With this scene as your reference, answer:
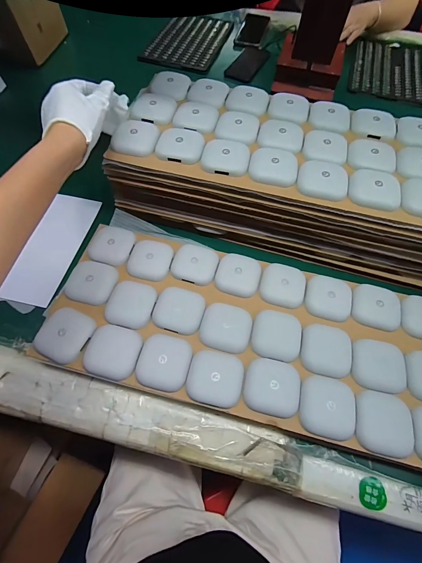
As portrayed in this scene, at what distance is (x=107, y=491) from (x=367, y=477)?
422 mm

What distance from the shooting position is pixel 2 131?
77.9 centimetres

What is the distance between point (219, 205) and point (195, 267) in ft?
0.321

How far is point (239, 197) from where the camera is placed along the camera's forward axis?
1.278 feet

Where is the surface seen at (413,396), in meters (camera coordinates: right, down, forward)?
(0.253, 0.144, 0.346)

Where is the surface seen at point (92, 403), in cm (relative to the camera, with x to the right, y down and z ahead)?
(-15.2, 15.7, 35.5)

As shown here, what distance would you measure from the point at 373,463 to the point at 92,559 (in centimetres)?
43.7

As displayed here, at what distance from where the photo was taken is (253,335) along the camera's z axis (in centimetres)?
37.2

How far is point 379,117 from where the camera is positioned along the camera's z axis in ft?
1.420

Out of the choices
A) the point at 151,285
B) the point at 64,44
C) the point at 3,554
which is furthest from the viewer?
the point at 64,44

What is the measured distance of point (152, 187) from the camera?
42.0 cm

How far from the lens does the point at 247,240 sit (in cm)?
47.2

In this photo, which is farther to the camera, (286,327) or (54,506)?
(54,506)

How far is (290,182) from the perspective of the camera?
381 millimetres

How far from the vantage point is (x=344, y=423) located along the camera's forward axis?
321 millimetres

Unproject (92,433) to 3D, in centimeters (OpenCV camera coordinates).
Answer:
(-14.9, 19.0, 34.6)

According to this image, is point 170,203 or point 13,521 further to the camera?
point 13,521

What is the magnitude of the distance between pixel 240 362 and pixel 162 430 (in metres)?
0.131

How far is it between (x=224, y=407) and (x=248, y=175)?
0.303m

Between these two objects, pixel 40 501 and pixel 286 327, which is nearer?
pixel 286 327

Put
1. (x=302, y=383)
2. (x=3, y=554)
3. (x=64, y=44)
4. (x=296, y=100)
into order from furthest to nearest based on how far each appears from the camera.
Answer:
(x=64, y=44)
(x=3, y=554)
(x=296, y=100)
(x=302, y=383)

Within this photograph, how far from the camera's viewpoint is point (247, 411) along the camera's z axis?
334 millimetres

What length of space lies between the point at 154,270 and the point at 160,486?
364 millimetres
